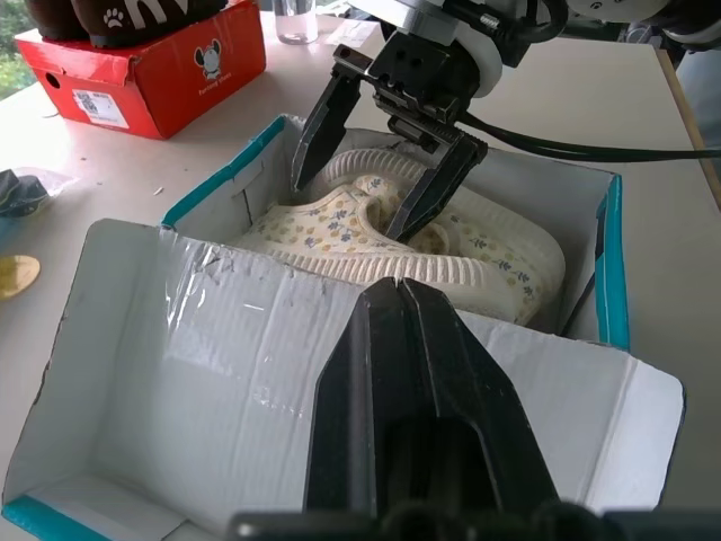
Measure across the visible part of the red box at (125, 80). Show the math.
Actual size: about 25.1 cm
Endpoints: (46, 92), (265, 60)
Size in pixels = sqrt((265 - 46)^2 + (92 - 60)^2) = 221 px
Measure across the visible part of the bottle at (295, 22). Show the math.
Actual size: about 6.0 cm
Endpoints: (276, 22), (317, 22)
Size in pixels = 317 - 276 = 41 px
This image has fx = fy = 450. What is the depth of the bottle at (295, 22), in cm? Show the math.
Distance from the camera = focal length * actual size / size in pixels = 450 * 6.0 / 41 = 65.9 cm
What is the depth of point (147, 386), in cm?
22.9
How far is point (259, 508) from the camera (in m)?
0.210
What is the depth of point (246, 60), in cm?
54.4
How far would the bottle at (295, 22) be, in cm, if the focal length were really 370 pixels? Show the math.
Distance from the camera = focal length * actual size / size in pixels = 370 * 6.0 / 41 = 54.1 cm
